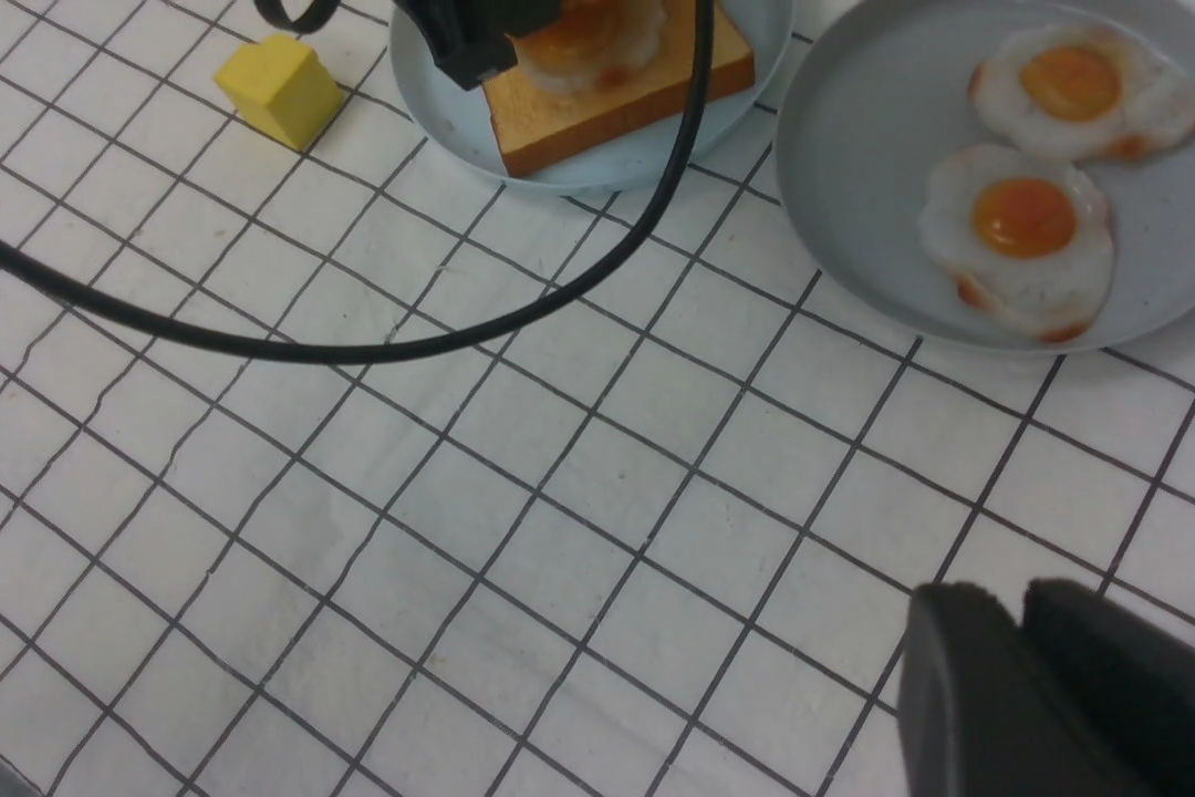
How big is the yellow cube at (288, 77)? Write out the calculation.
Real span ~ 4.7 cm
Opposite edges: (250, 123), (312, 50)
Apparent span = sqrt((312 - 250)**2 + (123 - 50)**2) = 96 px
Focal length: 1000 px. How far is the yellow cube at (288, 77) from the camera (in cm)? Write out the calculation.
Distance = focal length * real span / apparent span = 1000 * 4.7 / 96 = 49.0 cm
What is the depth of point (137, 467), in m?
0.433
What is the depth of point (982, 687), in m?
0.090
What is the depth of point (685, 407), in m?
0.403
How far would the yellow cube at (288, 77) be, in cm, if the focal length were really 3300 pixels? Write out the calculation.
Distance = focal length * real span / apparent span = 3300 * 4.7 / 96 = 161.6 cm
